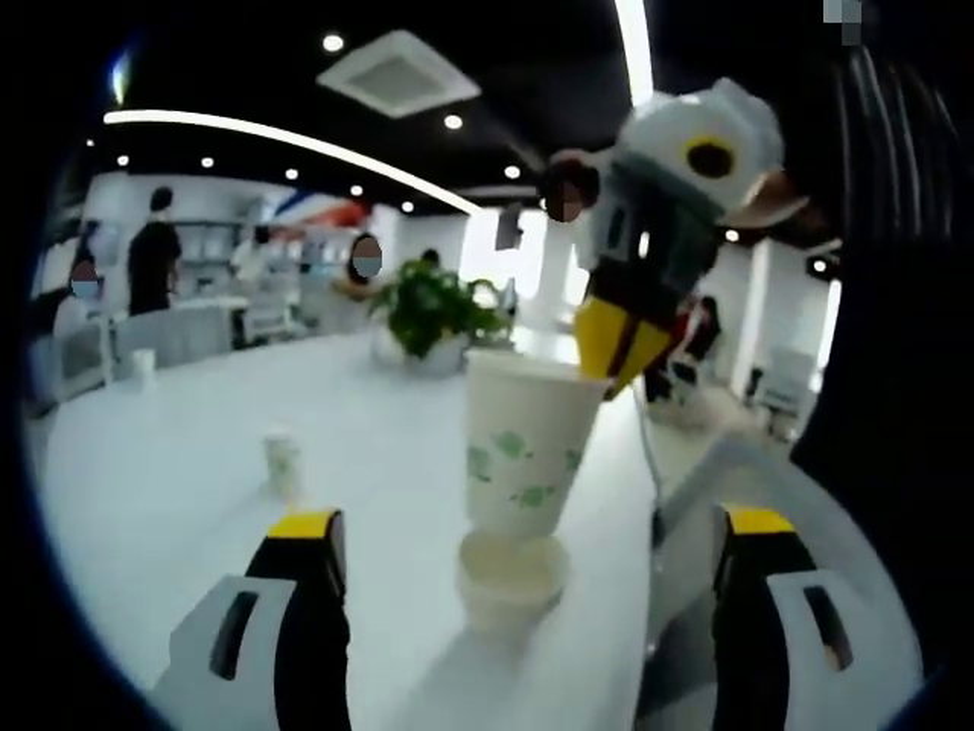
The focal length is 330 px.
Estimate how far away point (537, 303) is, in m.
5.24
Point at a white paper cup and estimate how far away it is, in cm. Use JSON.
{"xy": [509, 582], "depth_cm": 15.4}
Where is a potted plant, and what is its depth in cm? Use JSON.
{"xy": [437, 312], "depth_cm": 77.8}
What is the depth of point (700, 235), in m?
0.16
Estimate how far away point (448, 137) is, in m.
3.04
